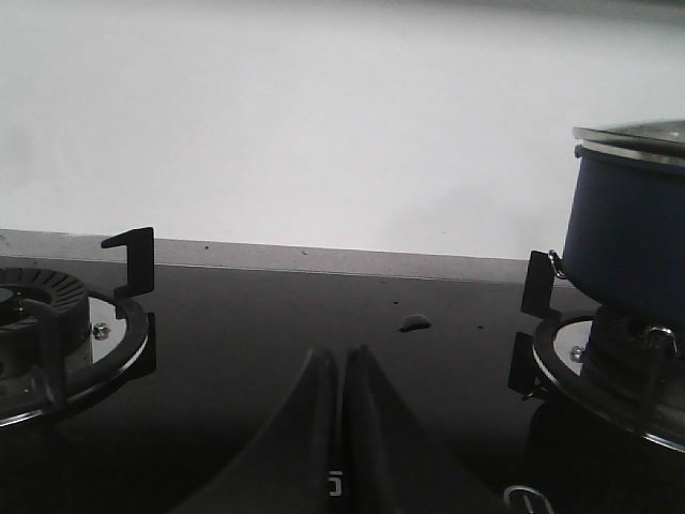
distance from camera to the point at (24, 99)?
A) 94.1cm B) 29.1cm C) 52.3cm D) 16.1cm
C) 52.3cm
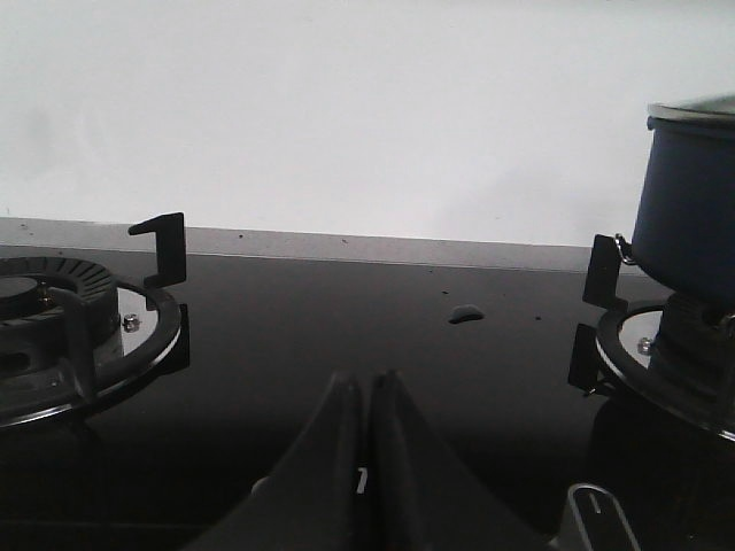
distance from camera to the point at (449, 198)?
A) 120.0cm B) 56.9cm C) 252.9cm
B) 56.9cm
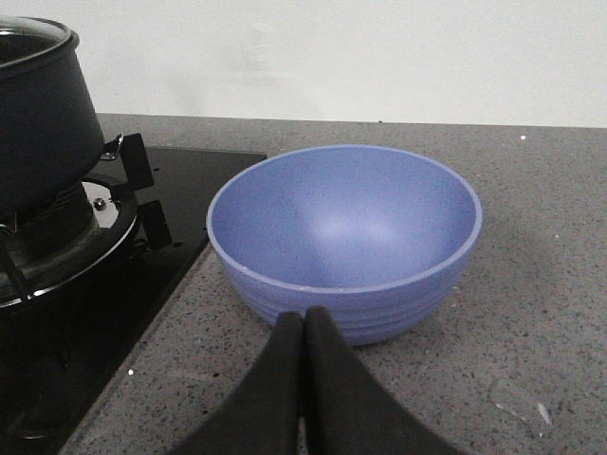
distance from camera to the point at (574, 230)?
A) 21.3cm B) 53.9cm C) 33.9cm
C) 33.9cm
